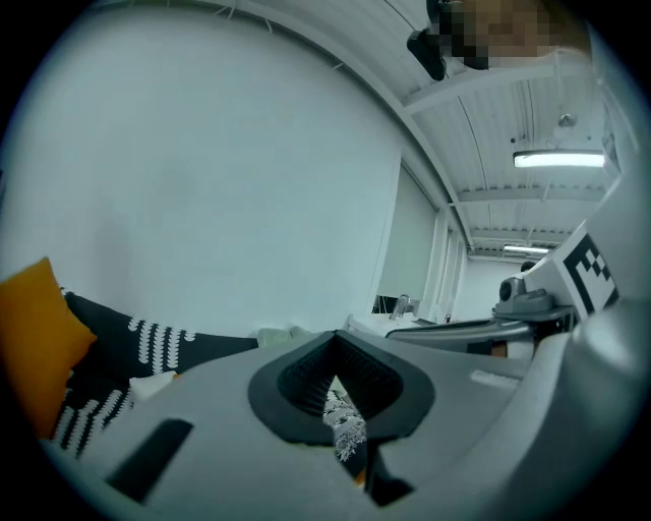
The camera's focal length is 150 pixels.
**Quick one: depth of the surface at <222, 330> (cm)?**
Around 59.4 cm.

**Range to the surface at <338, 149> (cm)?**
I'd estimate 88.2 cm.

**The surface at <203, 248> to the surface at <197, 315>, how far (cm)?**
I get 30.0 cm.

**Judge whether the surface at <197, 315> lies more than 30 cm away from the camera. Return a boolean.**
true

